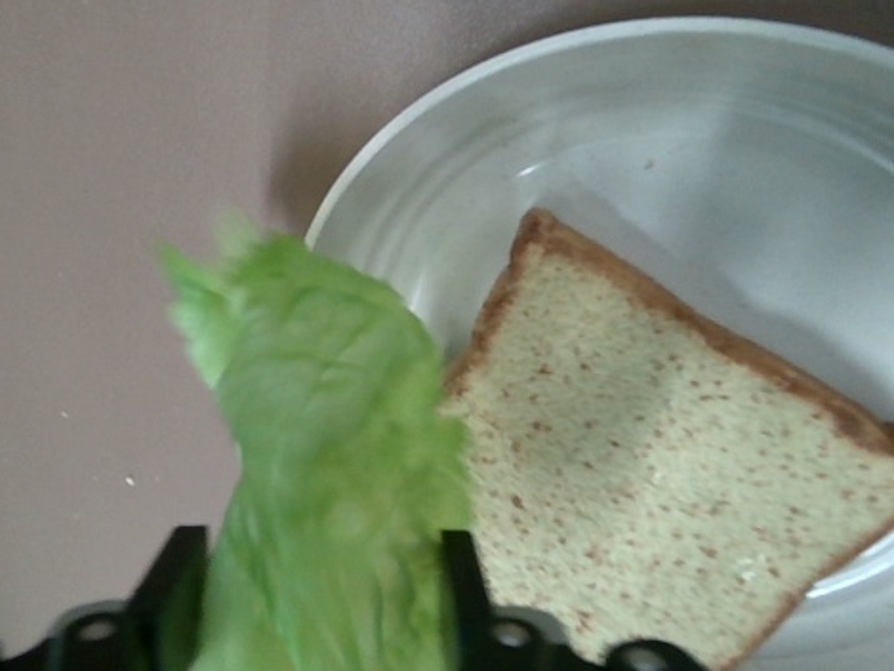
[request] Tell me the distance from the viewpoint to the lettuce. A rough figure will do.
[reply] 0.13 m.
